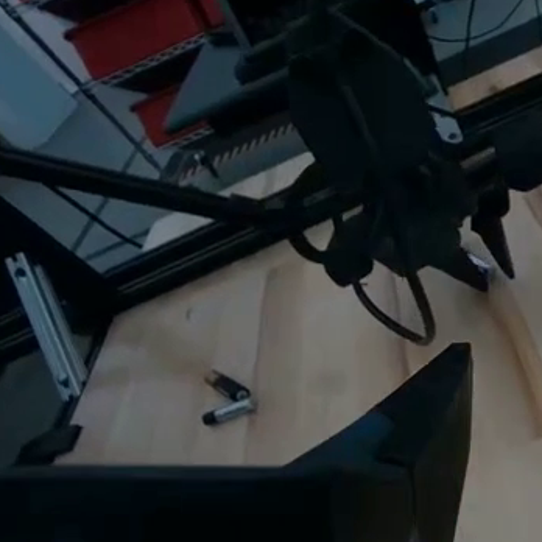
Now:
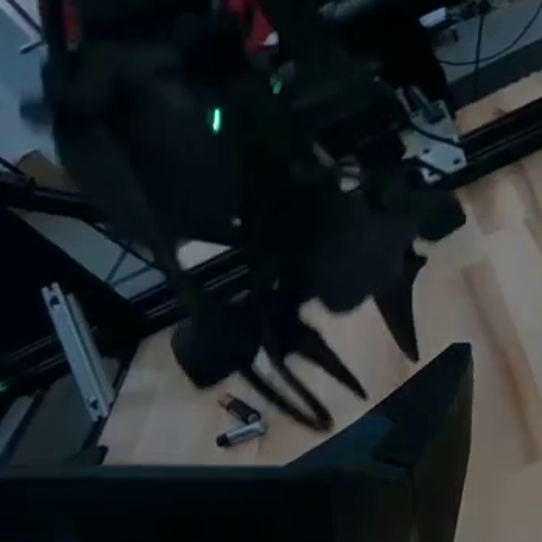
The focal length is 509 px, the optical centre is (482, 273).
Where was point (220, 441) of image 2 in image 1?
[206, 419]
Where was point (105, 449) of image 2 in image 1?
[78, 429]
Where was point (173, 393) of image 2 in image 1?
[152, 369]
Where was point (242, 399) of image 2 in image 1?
[229, 375]
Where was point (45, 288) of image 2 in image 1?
[10, 259]
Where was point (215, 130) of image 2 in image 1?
moved
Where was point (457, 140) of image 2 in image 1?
[452, 114]
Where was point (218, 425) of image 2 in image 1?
[204, 403]
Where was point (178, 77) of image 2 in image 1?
moved
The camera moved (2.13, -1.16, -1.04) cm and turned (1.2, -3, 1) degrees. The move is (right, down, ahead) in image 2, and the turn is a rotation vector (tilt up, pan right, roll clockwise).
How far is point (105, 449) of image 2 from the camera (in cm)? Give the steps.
Same point in image 1: (78, 429)
Lens distortion: too large to triangulate
Estimated depth ~ 47.3 cm
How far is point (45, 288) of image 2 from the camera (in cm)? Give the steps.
Same point in image 1: (10, 259)
Lens distortion: too large to triangulate
Estimated depth ~ 52.5 cm
